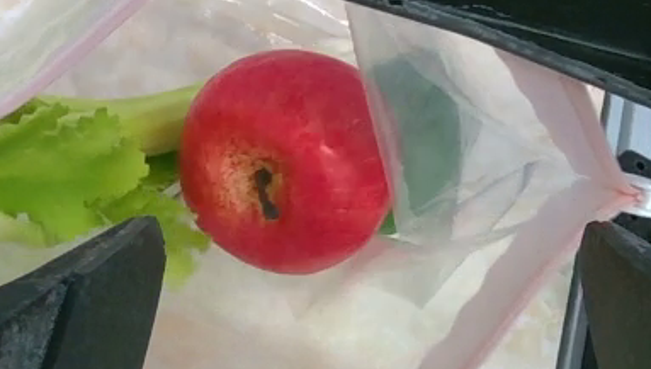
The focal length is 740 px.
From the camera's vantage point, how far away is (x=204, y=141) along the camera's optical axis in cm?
23.2

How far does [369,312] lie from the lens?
0.397 metres

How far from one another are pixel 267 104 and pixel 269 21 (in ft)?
0.777

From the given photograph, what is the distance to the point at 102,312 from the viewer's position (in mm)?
120

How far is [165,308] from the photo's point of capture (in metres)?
0.363

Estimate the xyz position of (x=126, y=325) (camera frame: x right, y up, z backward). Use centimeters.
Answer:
(-3.5, -2.5, -13.2)

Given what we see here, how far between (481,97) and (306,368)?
0.226m

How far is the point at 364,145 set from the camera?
21.7cm

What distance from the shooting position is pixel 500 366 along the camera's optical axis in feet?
1.344

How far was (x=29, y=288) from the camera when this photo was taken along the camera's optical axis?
107 millimetres

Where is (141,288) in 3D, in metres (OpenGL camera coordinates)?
(-0.034, -0.019, -0.140)

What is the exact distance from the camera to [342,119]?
218mm

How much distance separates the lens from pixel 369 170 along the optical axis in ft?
0.717

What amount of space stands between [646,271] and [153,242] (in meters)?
0.090

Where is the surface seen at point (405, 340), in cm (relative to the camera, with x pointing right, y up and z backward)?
(4.3, -8.4, -39.7)
